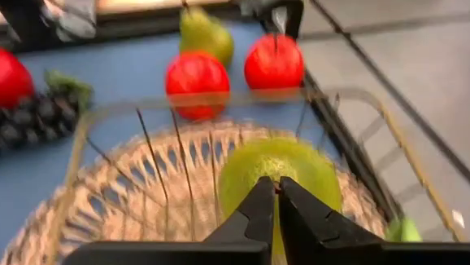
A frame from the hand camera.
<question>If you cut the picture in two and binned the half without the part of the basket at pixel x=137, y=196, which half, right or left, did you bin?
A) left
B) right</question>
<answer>B</answer>
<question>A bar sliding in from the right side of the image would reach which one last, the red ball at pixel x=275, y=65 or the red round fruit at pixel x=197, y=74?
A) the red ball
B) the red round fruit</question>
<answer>B</answer>
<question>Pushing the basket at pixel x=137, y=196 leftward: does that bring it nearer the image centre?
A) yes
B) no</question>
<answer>B</answer>
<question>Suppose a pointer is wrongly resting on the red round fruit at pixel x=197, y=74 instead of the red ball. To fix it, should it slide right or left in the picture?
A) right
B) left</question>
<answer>A</answer>
